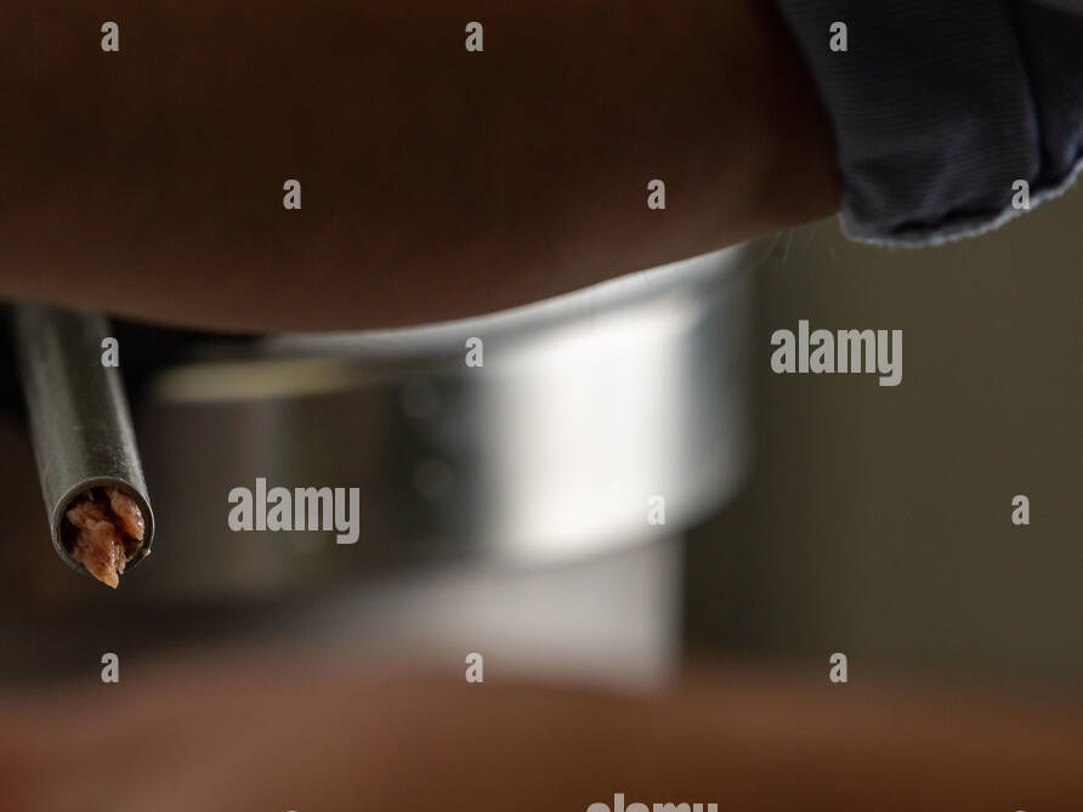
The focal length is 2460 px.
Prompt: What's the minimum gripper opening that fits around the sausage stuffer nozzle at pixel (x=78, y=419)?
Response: 1.7 centimetres

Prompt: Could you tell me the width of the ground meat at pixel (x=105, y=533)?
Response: 1.2 centimetres

